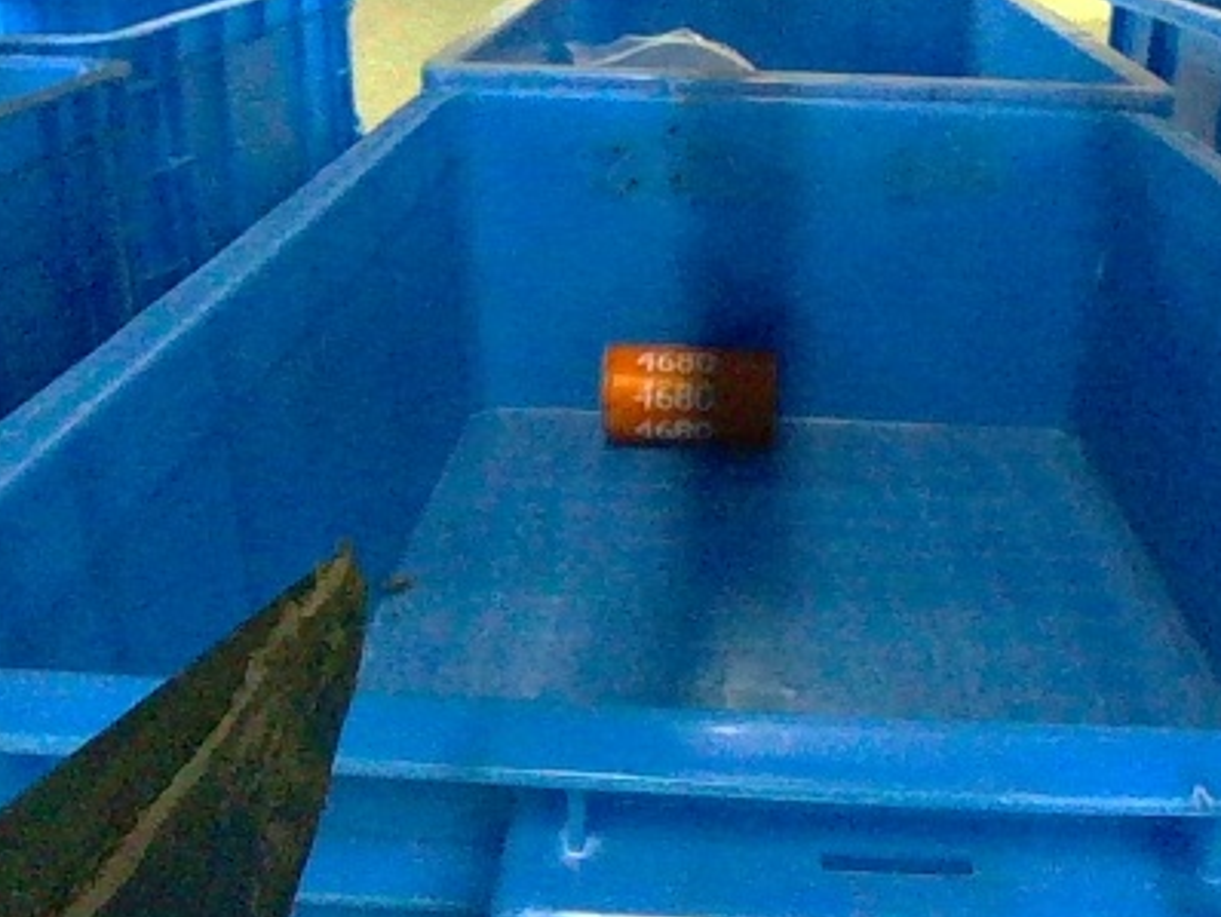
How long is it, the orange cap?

7.7 cm.

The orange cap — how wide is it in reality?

4.2 cm.

